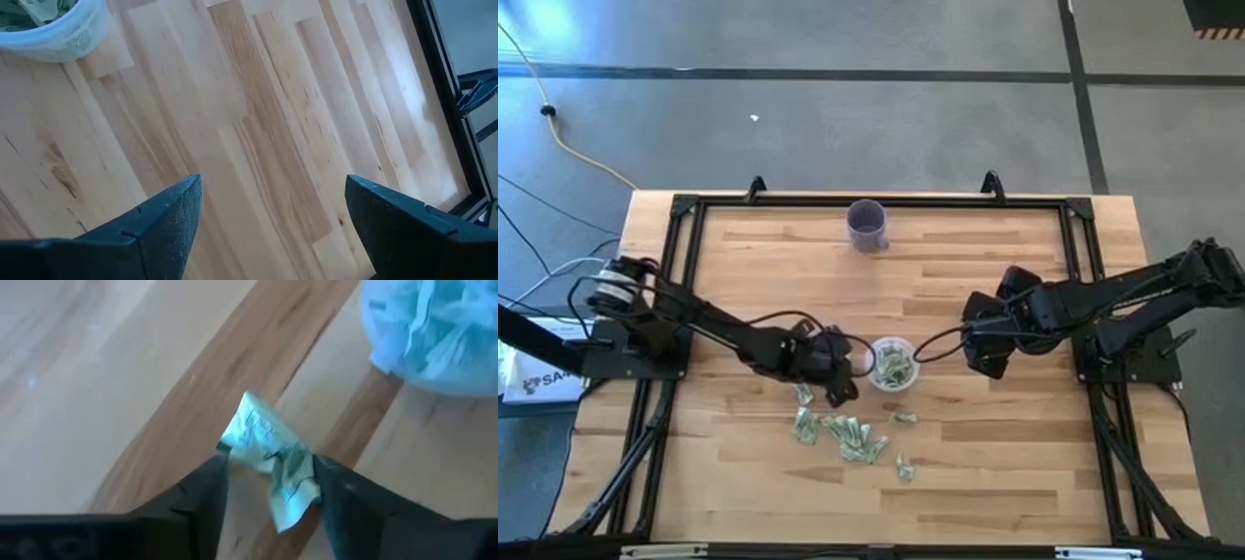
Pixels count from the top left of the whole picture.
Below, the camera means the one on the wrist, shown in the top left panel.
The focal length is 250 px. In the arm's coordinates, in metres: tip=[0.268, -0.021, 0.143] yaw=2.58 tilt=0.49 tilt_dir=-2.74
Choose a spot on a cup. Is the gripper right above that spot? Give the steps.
Cup: pixel (54, 27)
Where the gripper would land: (218, 164)
Offset right in the picture ≈ -0.110 m
Offset up in the picture ≈ 0.083 m
Picture right, in the arm's axes = (cos(yaw), sin(yaw)) = (cos(2.58), sin(2.58)) = (-0.846, 0.533)
Picture up, in the arm's axes = (-sin(yaw), cos(yaw)) = (-0.533, -0.846)
Move = offset right × picture right + offset up × picture up = -0.110 × (-0.846, 0.533) + 0.083 × (-0.533, -0.846) = (0.049, -0.129) m
Goal = tip + move = (0.268, -0.021) + (0.049, -0.129) = (0.317, -0.150) m
Distance to move = √(0.049² + (-0.129)²) = 0.138 m
Lined up (within 0.02 m)? 0.138 ≥ 0.02, so no
